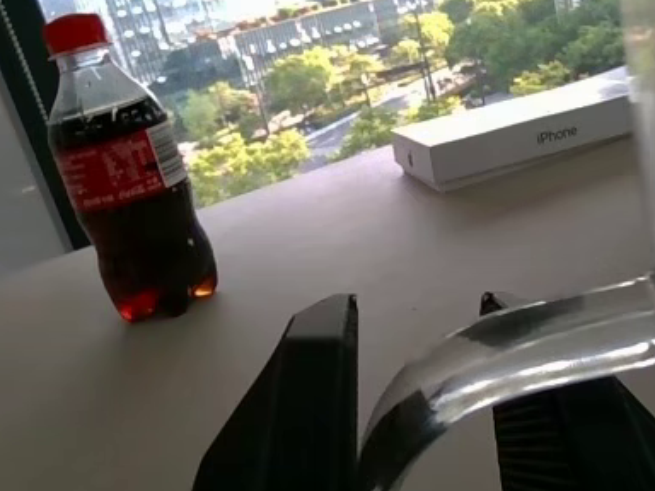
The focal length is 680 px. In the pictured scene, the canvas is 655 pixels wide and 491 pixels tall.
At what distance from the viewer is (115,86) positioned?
0.329 metres

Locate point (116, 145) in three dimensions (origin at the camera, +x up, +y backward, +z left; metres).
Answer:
(0.046, -0.319, 0.098)

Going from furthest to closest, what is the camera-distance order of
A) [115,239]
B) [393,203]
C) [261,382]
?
1. [393,203]
2. [115,239]
3. [261,382]

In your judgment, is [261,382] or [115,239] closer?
[261,382]

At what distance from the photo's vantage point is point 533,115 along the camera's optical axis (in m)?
0.444

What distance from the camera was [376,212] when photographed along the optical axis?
1.408 ft

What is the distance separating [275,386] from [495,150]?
0.384m

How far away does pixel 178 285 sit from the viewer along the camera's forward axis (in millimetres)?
343

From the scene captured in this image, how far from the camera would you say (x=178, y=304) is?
34.6 centimetres

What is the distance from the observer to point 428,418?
0.239 ft

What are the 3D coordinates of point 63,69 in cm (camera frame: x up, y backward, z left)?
(8.4, -32.8, 12.5)

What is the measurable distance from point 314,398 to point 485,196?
346mm

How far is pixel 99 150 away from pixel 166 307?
8.4 centimetres

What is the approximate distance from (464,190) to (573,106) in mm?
96

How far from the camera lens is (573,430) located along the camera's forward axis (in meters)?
0.065

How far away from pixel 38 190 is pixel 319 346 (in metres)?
0.717

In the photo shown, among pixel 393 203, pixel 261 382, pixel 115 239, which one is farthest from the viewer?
pixel 393 203

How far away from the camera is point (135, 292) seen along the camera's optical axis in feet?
1.120

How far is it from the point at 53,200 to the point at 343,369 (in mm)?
717

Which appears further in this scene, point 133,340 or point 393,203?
point 393,203

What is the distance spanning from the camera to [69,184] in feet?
1.071

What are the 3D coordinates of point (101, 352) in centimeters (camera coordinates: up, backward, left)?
(-5.3, -33.7, 11.1)
